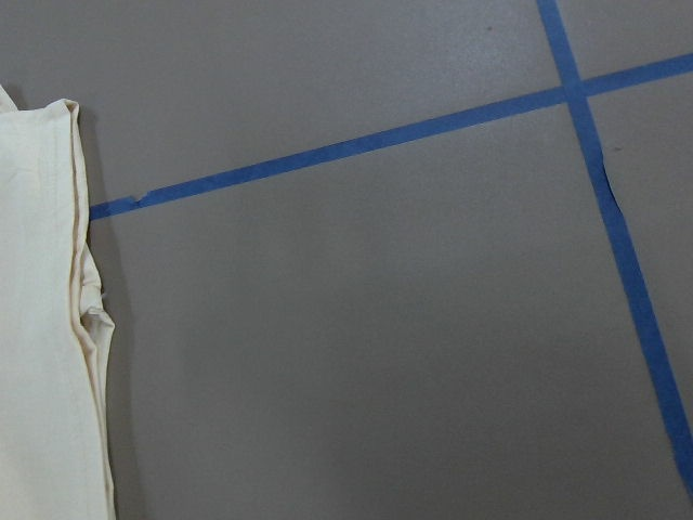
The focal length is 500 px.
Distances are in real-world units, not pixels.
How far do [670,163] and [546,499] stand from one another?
0.176 m

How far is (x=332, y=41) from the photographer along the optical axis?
0.311m

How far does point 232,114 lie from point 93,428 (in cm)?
20.2

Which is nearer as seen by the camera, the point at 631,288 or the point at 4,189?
the point at 631,288

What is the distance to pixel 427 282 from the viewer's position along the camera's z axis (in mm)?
265

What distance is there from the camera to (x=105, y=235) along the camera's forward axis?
12.44 inches

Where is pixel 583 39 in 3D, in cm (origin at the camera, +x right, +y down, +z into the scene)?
(13.0, -12.1, 27.6)

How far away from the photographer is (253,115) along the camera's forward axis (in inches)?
12.26

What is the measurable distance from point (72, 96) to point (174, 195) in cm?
12.0

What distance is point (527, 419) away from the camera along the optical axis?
0.784 feet

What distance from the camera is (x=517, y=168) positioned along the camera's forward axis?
0.268m

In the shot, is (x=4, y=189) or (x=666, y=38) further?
(x=4, y=189)

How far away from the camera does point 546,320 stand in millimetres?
247

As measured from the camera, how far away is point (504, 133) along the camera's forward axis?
0.274 meters

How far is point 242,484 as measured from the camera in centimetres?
26.2

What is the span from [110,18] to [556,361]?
1.205 feet

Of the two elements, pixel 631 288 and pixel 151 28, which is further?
pixel 151 28

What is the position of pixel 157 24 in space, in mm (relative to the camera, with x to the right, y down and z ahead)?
(-132, -162, 346)

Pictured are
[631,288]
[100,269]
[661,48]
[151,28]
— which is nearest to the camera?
[631,288]

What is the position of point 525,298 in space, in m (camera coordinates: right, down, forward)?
(0.089, 0.020, 0.252)

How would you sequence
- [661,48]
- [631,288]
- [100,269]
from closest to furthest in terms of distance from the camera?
[631,288] → [661,48] → [100,269]

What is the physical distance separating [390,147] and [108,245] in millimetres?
185

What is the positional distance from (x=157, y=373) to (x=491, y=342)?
0.185 metres
